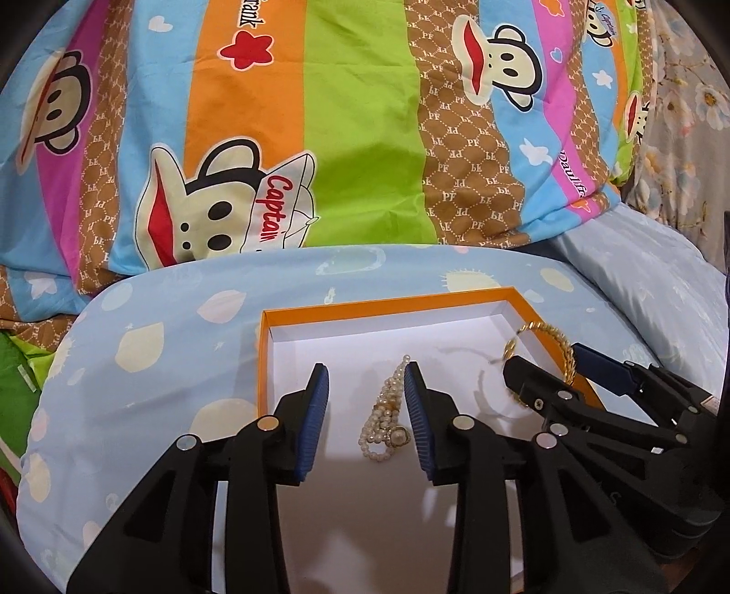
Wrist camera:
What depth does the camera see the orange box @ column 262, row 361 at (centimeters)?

Around 15.3 centimeters

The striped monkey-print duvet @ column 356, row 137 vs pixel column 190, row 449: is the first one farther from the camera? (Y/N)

Y

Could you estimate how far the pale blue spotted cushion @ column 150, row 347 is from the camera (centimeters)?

Around 17.2 centimeters

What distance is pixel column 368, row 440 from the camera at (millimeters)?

Around 144 millimeters

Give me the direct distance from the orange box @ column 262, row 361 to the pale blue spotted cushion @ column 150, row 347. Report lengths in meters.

Around 0.112 meters

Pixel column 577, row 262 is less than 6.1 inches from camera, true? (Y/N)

N

